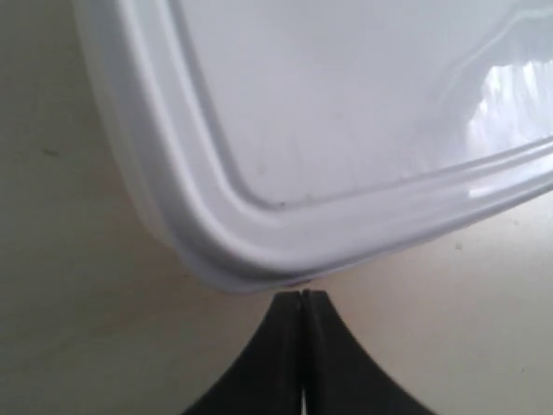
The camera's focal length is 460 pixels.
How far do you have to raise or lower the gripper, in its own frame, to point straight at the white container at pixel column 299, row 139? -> Up 1.9 inches
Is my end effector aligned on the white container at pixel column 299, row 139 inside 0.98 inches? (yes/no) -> No
